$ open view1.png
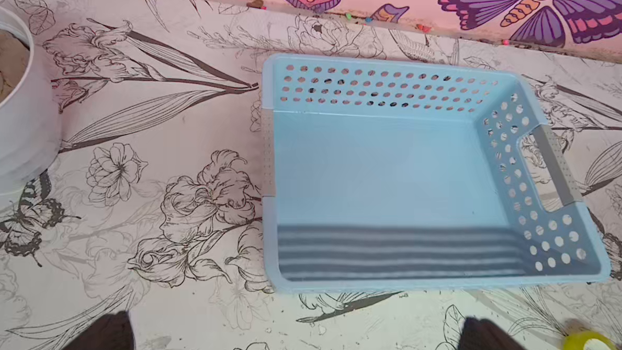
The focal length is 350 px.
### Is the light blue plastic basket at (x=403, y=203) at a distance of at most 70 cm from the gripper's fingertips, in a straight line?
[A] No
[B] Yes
[B]

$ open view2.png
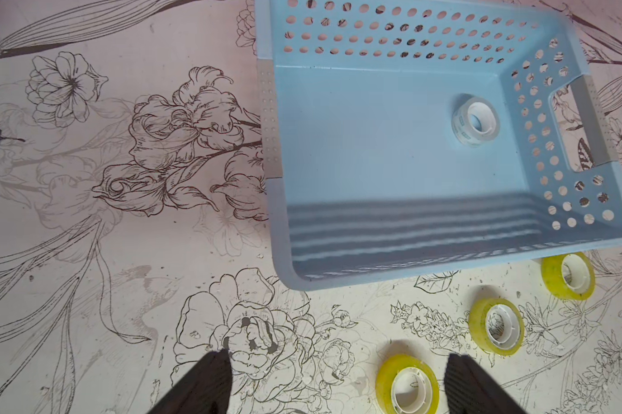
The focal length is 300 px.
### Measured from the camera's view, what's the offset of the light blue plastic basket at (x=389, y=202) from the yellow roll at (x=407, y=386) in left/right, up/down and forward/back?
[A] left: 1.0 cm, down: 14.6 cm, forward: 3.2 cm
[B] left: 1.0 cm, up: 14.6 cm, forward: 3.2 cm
[B]

